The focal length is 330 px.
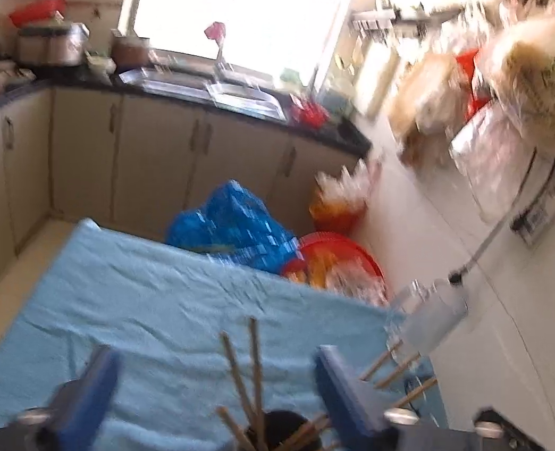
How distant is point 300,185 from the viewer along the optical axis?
1.484 meters

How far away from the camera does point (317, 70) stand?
167.9 centimetres

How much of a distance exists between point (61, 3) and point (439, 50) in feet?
5.768

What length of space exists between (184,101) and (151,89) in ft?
0.507

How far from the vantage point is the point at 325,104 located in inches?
66.14

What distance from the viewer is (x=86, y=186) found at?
55.36 inches

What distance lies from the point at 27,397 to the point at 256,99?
1515mm

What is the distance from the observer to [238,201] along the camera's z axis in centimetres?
93.1

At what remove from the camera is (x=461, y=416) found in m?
0.542

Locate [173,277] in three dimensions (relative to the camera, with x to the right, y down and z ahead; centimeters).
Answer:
(-16.5, 8.3, 49.8)

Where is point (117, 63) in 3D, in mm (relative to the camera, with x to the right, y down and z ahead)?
(-764, -860, 1382)

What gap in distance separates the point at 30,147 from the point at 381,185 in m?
1.459

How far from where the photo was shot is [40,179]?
1.259m

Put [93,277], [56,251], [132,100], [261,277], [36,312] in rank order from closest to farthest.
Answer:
[36,312] < [93,277] < [261,277] < [132,100] < [56,251]

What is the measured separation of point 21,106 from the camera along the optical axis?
919 millimetres

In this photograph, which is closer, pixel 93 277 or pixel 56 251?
pixel 93 277

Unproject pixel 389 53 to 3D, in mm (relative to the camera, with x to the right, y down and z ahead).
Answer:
(527, -764, 1257)

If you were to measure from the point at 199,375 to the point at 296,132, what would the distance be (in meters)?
1.152

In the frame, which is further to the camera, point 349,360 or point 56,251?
point 56,251

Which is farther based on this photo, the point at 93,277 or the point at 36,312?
the point at 93,277

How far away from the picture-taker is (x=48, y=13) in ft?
3.403

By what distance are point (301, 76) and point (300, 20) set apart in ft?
1.134

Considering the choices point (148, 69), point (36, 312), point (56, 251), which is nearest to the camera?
point (36, 312)
